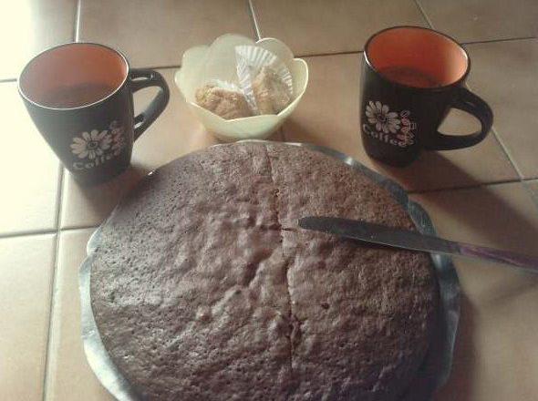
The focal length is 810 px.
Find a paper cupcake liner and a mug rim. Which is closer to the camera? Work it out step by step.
Paper cupcake liner: pixel (254, 66), depth ≈ 75.3 cm
Mug rim: pixel (77, 107), depth ≈ 64.8 cm
Depths: 64.8 < 75.3
Closer to the camera: mug rim
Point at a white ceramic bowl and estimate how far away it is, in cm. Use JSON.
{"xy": [226, 71], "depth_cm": 76.4}
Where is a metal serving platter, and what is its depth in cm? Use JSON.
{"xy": [429, 365], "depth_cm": 58.6}
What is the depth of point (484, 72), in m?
0.826
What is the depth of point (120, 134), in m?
0.661
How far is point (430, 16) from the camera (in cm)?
88.5
